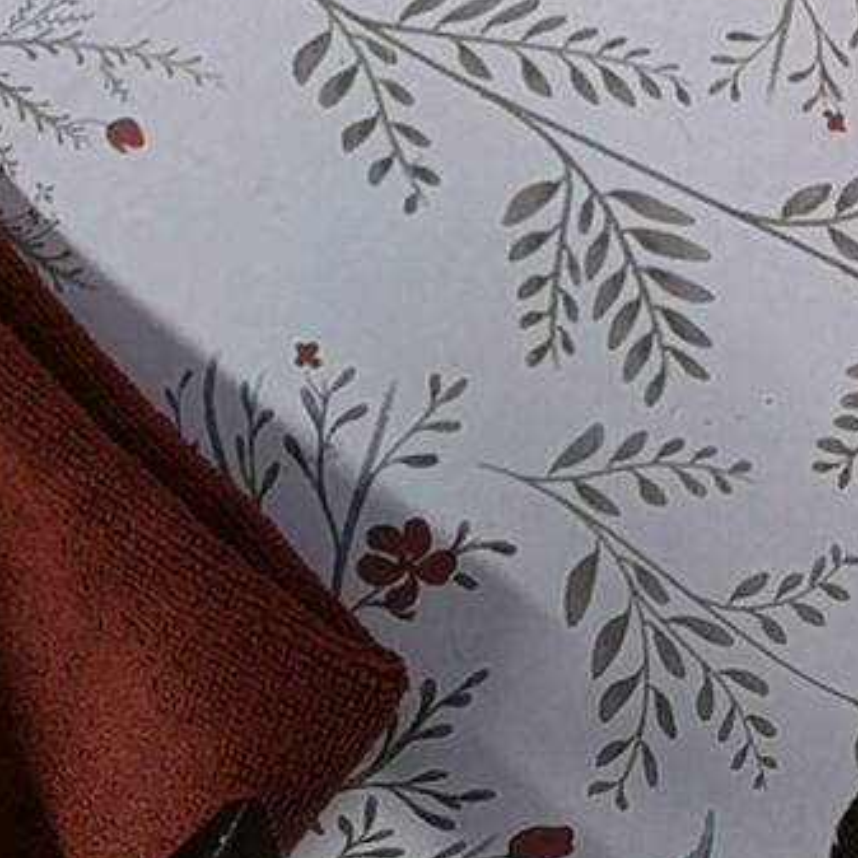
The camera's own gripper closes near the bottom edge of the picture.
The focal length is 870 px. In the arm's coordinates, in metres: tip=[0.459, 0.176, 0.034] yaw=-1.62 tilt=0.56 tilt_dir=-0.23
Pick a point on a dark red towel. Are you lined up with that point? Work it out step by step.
Dark red towel: pixel (26, 640)
Where the gripper would land: (540, 775)
Gap right in the image ≈ -0.071 m
Gap up in the image ≈ 0.022 m
Image right, in the arm's axes = (cos(yaw), sin(yaw)) = (cos(-1.62), sin(-1.62)) = (-0.049, -0.999)
Image up, in the arm's axes = (-sin(yaw), cos(yaw)) = (0.999, -0.049)
Move = gap right × image right + gap up × image up = -0.071 × (-0.049, -0.999) + 0.022 × (0.999, -0.049) = (0.025, 0.070) m
New position = tip + move = (0.459, 0.176) + (0.025, 0.070) = (0.484, 0.246) m
Distance to move = √(0.025² + 0.070²) = 0.074 m
Lined up (within 0.02 m)? 0.074 ≥ 0.02, so no
